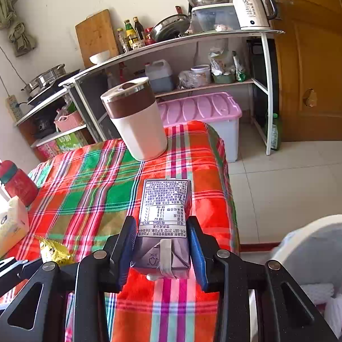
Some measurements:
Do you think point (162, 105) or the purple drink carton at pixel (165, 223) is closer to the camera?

The purple drink carton at pixel (165, 223)

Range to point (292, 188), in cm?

74.8 cm

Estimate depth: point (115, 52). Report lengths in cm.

95.2 cm

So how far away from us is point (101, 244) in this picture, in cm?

20.1 cm

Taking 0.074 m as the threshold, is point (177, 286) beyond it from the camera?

Yes

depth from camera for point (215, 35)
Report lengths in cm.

61.6 cm

